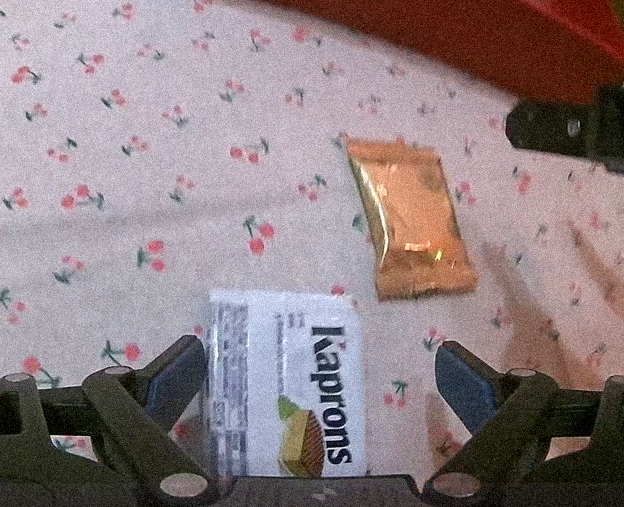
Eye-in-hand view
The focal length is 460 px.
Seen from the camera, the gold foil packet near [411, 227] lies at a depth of 206 millimeters.
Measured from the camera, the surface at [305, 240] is 200 millimeters away.
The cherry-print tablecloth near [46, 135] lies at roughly 186 millimeters from the camera.
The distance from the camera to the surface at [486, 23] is 229 millimeters.
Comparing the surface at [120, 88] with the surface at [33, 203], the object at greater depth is the surface at [120, 88].
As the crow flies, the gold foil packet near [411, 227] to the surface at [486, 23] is 135 millimeters.
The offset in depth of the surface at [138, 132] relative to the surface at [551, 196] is -53 millimeters.
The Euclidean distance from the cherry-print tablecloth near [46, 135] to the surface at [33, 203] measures 36 millimeters.
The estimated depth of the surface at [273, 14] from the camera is 247 millimeters.
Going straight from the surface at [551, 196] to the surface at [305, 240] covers 158 millimeters.
